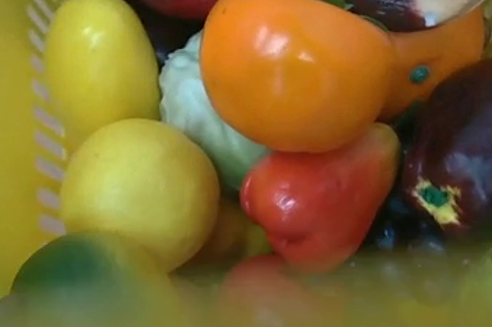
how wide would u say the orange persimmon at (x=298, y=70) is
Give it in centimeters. 7.6
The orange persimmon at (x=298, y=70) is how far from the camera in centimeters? 19.9
